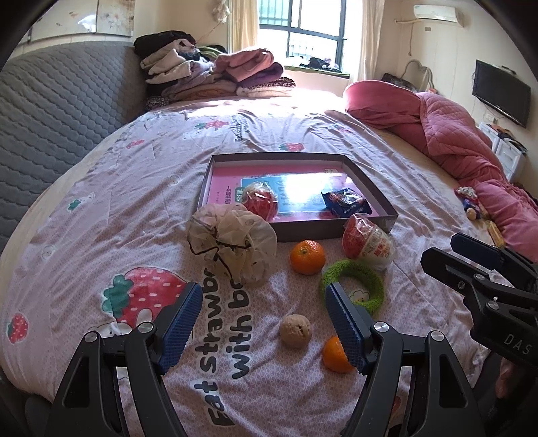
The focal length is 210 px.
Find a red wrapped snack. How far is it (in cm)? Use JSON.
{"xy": [261, 202], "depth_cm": 26.3}
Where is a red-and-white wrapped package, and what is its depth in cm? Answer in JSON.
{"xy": [368, 244], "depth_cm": 22.1}
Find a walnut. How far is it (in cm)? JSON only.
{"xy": [296, 331], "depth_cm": 17.3}
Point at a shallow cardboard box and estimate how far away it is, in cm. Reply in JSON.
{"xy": [370, 188], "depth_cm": 35.3}
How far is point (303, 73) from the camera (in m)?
2.21
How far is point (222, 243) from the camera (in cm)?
20.2
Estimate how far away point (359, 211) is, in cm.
30.6
